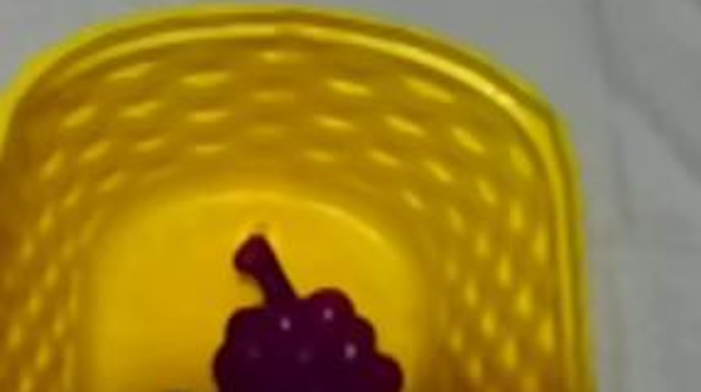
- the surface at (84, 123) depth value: 30 centimeters.
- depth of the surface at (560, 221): 28 centimeters.
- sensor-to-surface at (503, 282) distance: 31 centimeters.
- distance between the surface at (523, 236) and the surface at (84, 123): 15 centimeters.
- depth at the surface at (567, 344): 27 centimeters.
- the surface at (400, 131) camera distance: 33 centimeters.
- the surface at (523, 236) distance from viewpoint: 31 centimeters.
